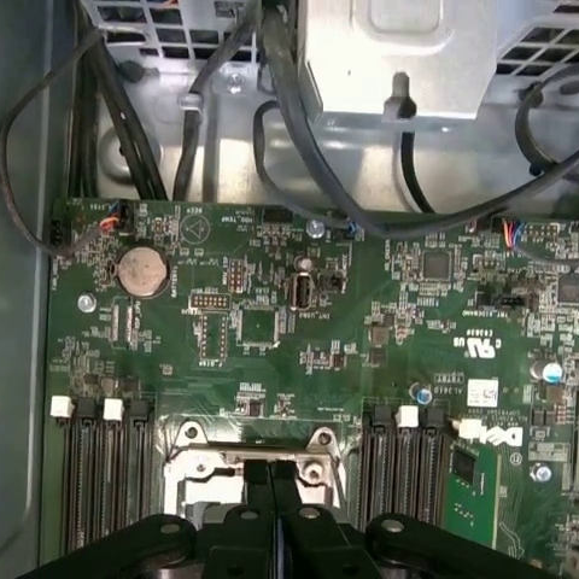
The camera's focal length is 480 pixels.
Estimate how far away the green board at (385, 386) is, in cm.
20.3
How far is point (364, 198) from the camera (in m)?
0.214
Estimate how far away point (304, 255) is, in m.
0.201
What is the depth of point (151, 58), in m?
0.206
